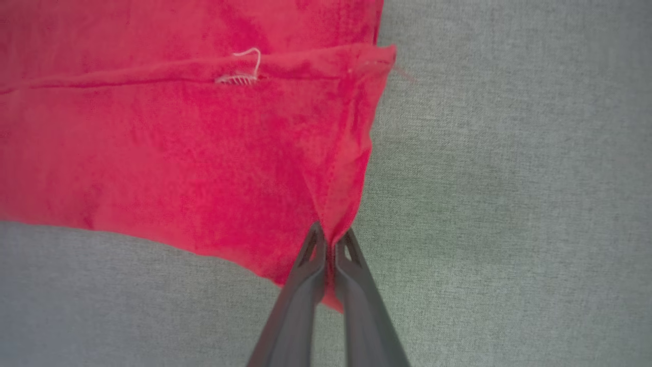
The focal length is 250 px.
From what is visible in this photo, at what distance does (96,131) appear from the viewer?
0.131m

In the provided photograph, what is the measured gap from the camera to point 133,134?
0.426ft

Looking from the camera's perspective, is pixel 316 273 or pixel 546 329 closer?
pixel 316 273

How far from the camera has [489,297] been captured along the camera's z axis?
0.448 ft

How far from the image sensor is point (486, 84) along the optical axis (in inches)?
5.29

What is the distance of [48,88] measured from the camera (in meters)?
0.130

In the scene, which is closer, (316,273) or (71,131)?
(316,273)

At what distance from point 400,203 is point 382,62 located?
0.235 feet

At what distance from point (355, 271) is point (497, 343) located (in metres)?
0.127

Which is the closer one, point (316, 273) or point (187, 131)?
point (316, 273)

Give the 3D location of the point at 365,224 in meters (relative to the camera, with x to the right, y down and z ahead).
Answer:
(0.022, 0.023, 0.137)

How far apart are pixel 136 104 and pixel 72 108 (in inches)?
1.54

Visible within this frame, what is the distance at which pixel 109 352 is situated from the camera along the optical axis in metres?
0.151

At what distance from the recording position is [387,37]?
135 millimetres

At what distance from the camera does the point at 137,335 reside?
0.488 ft

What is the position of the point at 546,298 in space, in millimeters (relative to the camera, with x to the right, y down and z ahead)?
(123, 64, 135)

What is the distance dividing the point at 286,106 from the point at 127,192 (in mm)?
97

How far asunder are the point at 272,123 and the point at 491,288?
0.147 m

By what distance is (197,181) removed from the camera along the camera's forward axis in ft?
0.430

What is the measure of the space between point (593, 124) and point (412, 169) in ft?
0.343

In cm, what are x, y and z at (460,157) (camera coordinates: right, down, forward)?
(7.3, -1.4, 13.4)
